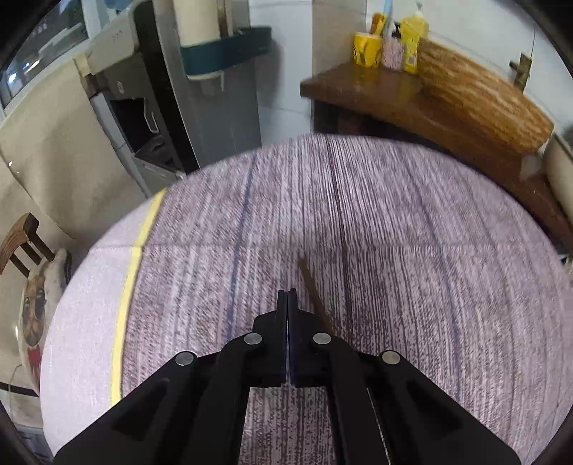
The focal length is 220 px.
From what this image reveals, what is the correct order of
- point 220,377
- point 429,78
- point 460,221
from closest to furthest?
point 220,377 < point 460,221 < point 429,78

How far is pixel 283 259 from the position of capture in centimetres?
15.3

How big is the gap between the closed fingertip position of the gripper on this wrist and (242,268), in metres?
0.039

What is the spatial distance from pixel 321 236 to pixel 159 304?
13.0cm

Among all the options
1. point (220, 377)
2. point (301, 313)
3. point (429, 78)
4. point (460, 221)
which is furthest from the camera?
point (429, 78)

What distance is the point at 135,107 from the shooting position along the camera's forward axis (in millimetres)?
389

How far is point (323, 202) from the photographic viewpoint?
0.586 ft

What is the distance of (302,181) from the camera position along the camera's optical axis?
19.1 cm

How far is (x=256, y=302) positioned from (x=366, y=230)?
0.098m

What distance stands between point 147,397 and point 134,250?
0.504 feet

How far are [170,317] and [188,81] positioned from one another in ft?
1.335

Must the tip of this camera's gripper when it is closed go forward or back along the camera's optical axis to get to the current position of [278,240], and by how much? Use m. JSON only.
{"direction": "forward", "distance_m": 0.030}

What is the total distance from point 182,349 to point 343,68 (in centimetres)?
64.4

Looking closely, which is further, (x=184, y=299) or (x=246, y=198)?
(x=246, y=198)

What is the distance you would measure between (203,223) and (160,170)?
452 millimetres

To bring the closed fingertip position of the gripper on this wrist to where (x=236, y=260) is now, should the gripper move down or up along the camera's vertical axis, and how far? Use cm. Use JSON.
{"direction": "up", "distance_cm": 2.0}

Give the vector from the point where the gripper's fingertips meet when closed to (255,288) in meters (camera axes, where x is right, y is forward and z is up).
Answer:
(-0.021, 0.012, 0.002)

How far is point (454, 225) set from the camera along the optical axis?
6.47 inches

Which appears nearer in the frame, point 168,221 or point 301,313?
point 301,313

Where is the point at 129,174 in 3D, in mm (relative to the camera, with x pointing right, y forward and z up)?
(-525, 568, 219)

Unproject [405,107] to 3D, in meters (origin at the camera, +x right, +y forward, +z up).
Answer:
(0.216, 0.304, 0.242)

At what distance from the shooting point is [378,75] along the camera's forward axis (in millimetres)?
412

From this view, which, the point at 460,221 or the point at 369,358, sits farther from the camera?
the point at 460,221

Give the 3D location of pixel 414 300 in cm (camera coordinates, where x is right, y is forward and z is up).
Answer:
(9.0, 13.3, -4.3)

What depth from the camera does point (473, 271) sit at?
140 mm

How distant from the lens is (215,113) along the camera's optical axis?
1.368 feet

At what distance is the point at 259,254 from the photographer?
0.155m
